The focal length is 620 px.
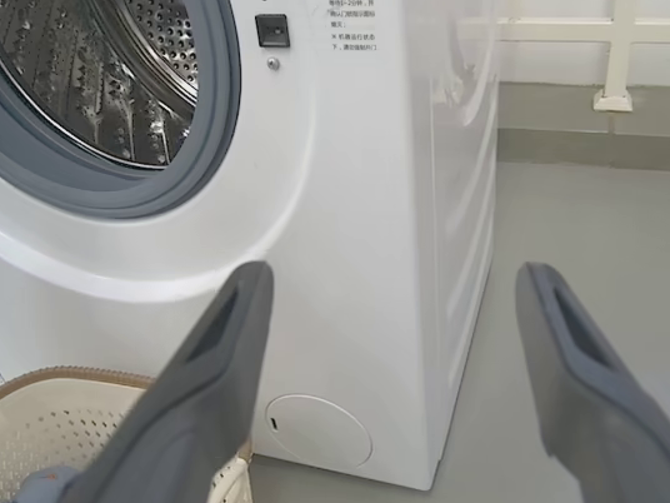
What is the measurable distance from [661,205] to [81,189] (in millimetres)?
875

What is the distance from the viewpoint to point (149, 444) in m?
0.074

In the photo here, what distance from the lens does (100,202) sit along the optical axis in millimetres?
541

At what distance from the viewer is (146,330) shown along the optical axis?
592mm

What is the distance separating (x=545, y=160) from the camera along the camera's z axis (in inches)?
45.35

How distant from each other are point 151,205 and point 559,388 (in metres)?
0.470

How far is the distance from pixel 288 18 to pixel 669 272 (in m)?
0.708

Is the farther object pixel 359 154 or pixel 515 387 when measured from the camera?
pixel 515 387

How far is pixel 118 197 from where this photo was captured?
53.0 cm

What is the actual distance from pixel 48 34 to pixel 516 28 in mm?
787

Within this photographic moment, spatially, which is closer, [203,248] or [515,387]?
[203,248]

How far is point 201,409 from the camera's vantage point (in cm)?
8.0

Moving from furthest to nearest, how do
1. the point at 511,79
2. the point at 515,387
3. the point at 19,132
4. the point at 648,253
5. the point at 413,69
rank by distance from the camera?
the point at 511,79 → the point at 648,253 → the point at 515,387 → the point at 19,132 → the point at 413,69

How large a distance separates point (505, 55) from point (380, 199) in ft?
3.067

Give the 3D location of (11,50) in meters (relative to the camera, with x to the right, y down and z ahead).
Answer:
(-0.310, -0.193, 0.594)

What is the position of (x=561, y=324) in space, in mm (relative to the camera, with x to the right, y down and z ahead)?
(34, 11, 93)

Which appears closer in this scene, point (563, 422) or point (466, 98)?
point (563, 422)

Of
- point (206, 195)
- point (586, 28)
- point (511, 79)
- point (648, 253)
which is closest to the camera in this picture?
point (206, 195)

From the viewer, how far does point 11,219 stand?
1.945 feet

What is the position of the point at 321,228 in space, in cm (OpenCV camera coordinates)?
(-0.9, -1.8, 44.9)

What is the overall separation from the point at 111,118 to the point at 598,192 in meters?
0.794

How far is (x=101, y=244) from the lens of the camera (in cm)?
57.0

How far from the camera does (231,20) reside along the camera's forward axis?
399 millimetres
